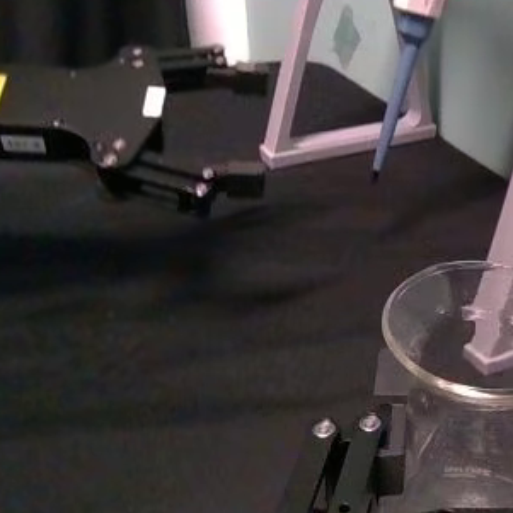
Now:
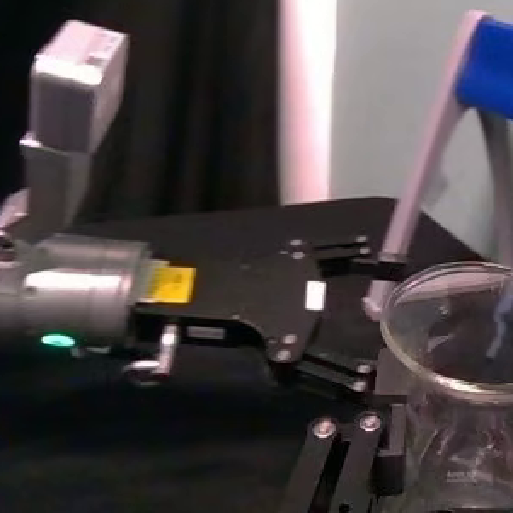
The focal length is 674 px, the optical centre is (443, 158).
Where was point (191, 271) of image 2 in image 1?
[2, 79]
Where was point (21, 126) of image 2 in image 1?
out of view
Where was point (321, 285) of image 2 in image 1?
[161, 91]
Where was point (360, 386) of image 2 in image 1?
[201, 189]
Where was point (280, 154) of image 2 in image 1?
[191, 29]
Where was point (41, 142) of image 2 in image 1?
out of view
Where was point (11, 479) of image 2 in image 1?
out of view
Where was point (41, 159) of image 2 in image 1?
out of view
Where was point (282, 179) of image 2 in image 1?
hidden
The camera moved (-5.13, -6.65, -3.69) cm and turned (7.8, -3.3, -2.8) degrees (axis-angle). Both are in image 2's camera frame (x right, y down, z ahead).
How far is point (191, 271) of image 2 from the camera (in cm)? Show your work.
In image 1: (2, 79)
Lens distortion: too large to triangulate
Estimated depth ≈ 37.2 cm
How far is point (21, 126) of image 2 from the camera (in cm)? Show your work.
In image 1: out of view, so can't triangulate
Estimated depth ≈ 92.6 cm
